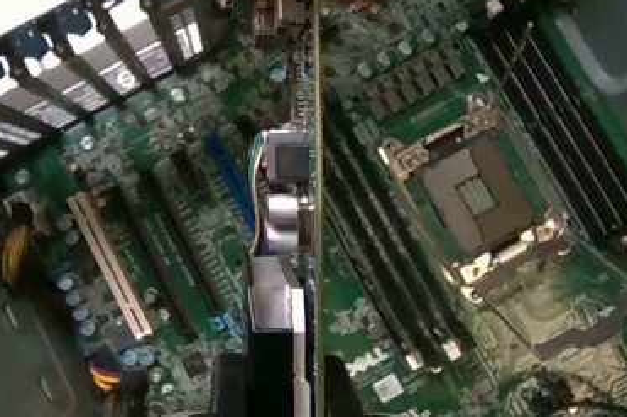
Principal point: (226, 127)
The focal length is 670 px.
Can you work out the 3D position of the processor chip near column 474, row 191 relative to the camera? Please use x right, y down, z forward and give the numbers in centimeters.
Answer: (13.9, 3.6, 37.3)
